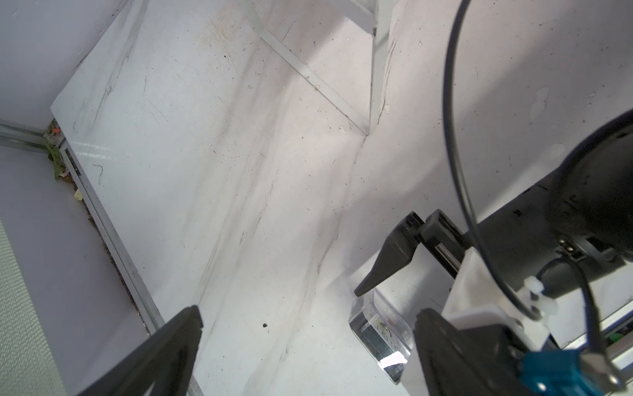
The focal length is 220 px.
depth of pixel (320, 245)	0.27 meters
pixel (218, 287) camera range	0.30 meters
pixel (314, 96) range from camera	0.28 meters
